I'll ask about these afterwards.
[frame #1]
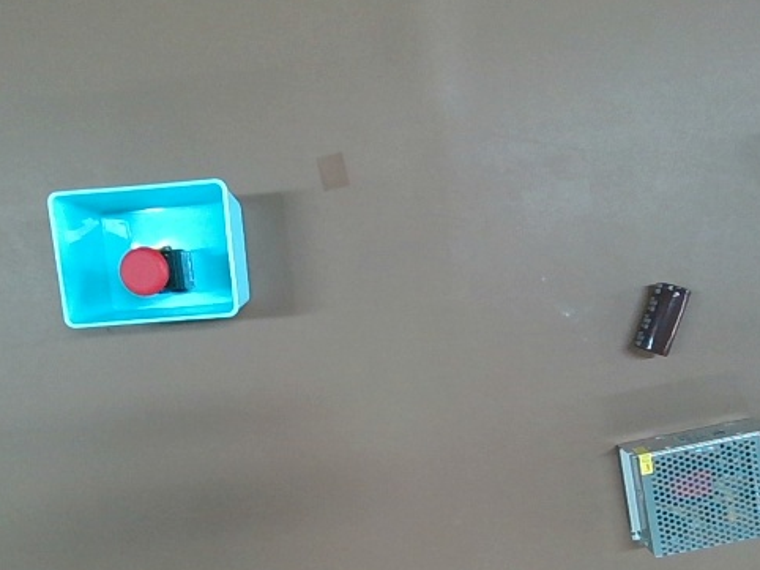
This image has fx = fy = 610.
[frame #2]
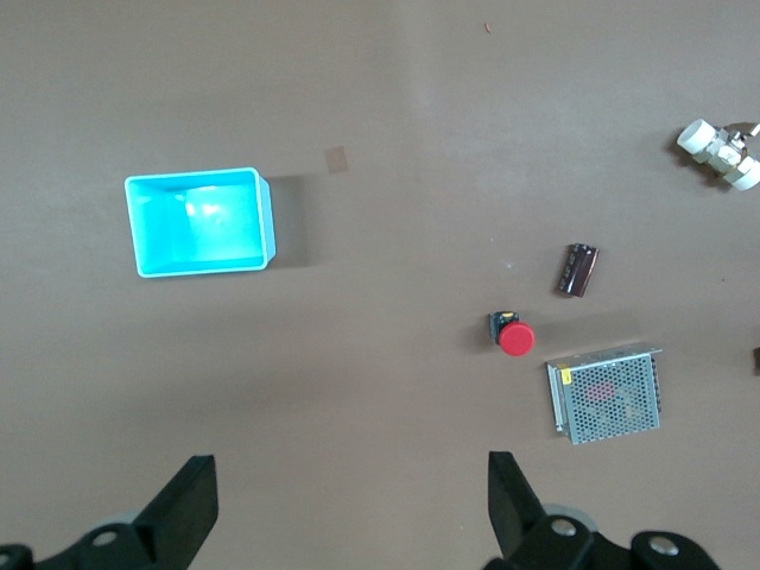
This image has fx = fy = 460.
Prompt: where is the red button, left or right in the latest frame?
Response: Right.

